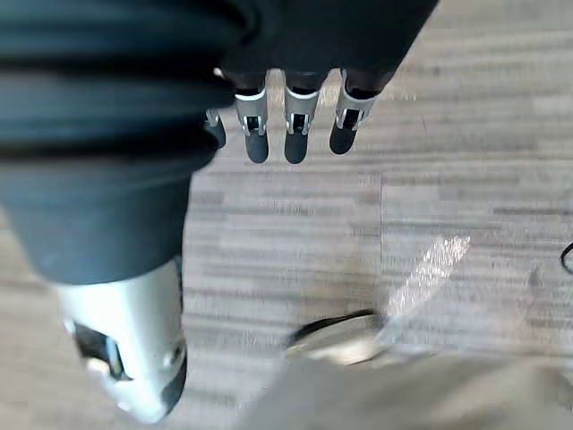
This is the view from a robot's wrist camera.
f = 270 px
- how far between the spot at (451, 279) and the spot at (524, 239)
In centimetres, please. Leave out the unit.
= 15.6
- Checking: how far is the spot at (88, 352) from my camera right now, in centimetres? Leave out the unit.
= 7.9
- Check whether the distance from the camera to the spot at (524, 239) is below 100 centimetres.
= yes
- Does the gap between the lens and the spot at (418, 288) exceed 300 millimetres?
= yes
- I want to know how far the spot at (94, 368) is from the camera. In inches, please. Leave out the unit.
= 3.3
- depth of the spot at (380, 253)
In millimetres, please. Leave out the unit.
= 564
